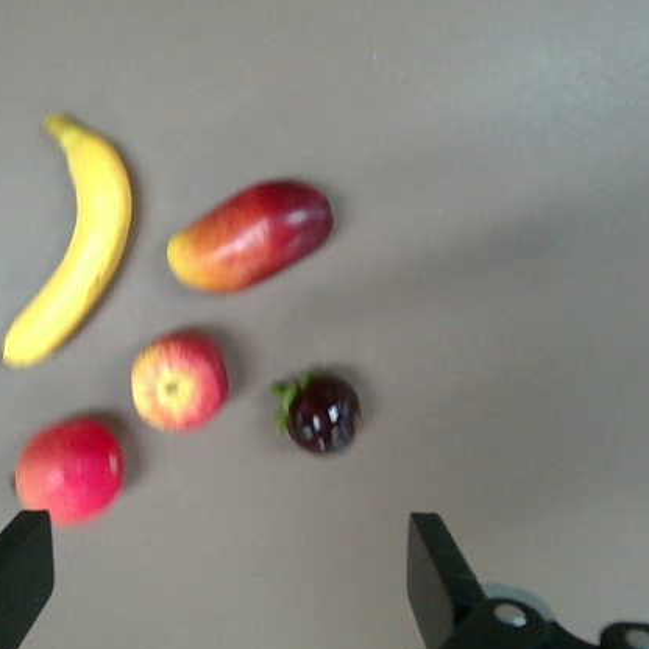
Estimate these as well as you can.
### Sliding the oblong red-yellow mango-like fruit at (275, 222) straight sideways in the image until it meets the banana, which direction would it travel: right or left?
left

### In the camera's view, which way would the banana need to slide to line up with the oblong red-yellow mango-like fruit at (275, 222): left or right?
right

